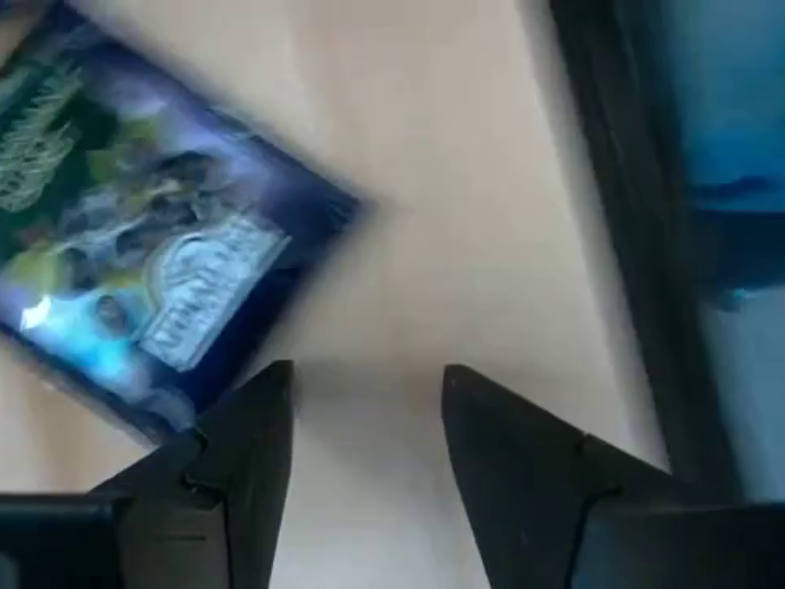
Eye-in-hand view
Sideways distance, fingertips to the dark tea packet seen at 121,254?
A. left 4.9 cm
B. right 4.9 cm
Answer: A. left 4.9 cm
